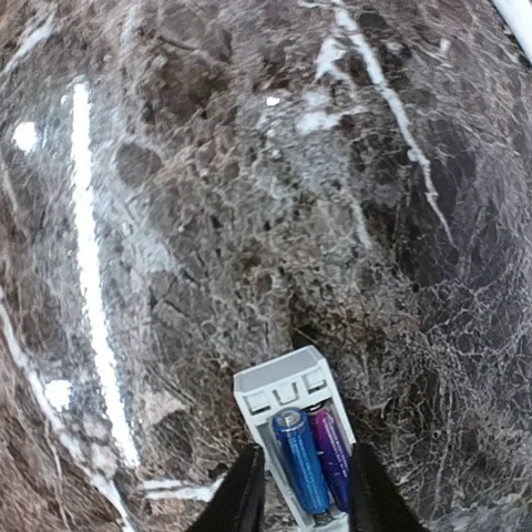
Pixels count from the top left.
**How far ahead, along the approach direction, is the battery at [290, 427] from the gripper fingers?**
0.011 m more.

